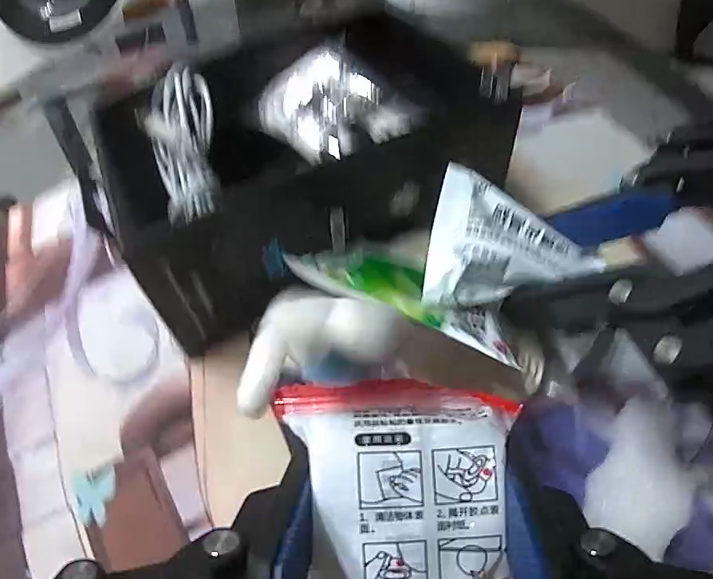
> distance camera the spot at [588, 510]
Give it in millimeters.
160
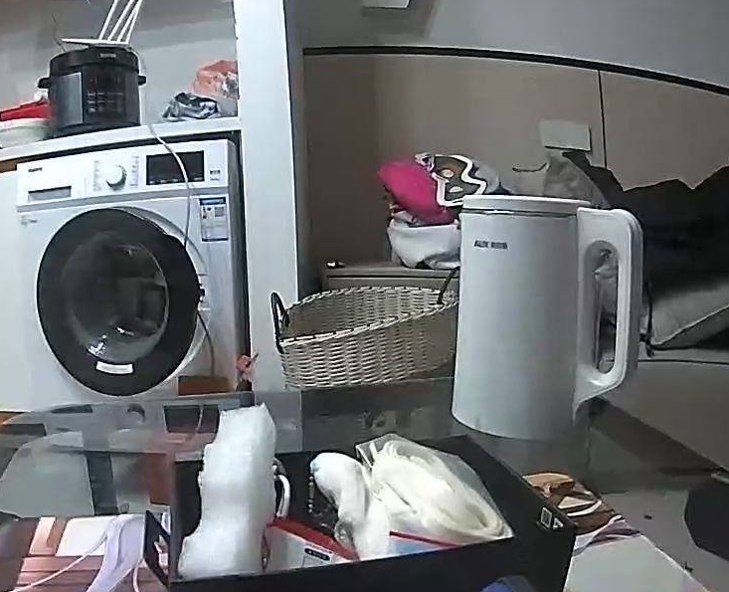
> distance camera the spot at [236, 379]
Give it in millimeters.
1511
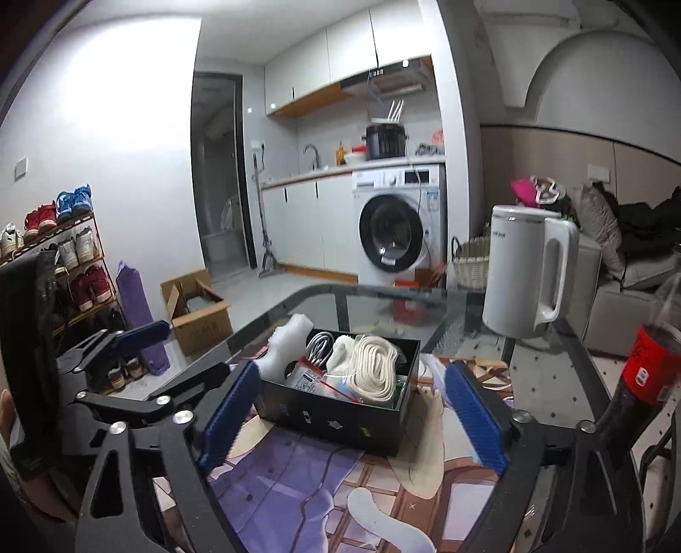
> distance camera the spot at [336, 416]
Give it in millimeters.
232
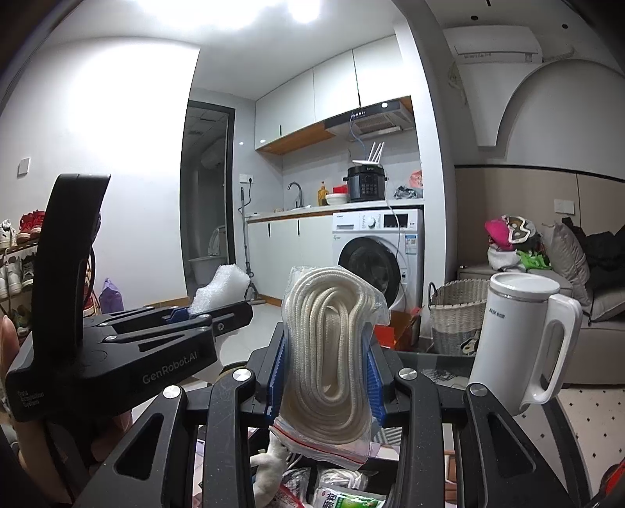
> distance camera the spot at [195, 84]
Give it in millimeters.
1644
